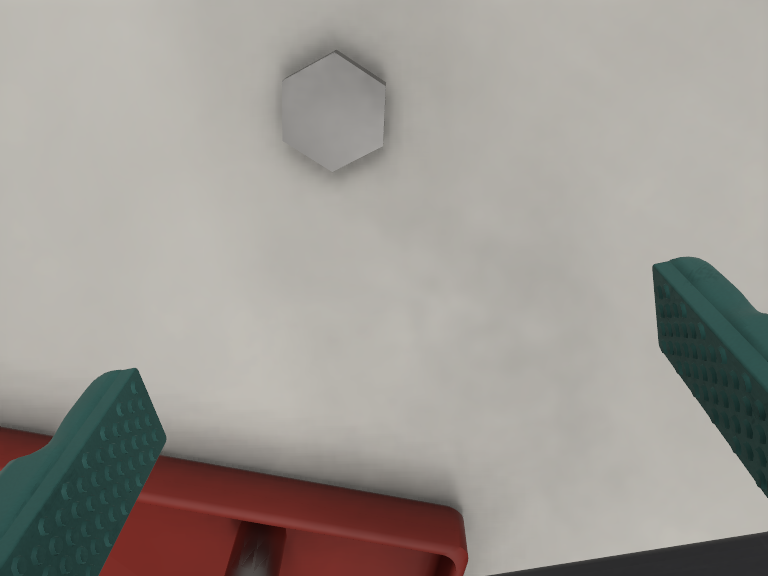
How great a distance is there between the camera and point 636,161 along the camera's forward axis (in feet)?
1.03

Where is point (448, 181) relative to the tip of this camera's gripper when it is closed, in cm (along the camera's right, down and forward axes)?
(2.7, -6.4, 16.8)

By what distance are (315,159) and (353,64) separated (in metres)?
0.04

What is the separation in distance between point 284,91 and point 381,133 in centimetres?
4.4

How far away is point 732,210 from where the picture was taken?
1.060 feet

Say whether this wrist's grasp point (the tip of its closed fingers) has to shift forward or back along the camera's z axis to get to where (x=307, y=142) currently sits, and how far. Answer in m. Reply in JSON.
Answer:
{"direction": "forward", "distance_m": 0.150}

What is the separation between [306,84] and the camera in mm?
292

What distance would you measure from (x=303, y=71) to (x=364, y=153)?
0.04m

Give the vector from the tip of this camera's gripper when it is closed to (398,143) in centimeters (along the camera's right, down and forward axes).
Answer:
(0.4, -8.0, 16.1)

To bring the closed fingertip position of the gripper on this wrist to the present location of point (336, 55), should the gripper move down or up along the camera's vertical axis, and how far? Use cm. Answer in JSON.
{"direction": "up", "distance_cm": 11.0}

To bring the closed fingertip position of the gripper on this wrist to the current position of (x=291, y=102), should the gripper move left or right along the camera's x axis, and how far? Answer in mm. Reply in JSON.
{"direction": "left", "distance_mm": 41}

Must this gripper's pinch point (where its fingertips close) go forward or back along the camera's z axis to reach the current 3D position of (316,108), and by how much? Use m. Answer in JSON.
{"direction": "forward", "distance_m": 0.144}

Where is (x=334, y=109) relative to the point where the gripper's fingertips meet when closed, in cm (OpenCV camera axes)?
(-2.3, -9.0, 14.4)

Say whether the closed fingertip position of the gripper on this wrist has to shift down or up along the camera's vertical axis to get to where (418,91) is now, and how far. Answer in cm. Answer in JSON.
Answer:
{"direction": "up", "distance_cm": 10.0}

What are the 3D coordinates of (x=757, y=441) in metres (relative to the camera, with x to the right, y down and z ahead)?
(0.055, 0.023, 0.103)

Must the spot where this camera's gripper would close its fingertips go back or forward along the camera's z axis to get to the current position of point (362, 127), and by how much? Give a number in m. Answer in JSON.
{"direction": "forward", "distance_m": 0.147}

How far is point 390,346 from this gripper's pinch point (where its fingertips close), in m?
0.20

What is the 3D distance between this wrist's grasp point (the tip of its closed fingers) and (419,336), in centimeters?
20.1

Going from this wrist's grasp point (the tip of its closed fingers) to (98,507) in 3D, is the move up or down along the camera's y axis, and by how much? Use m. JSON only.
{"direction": "down", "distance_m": 0.025}

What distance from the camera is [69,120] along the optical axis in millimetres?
312
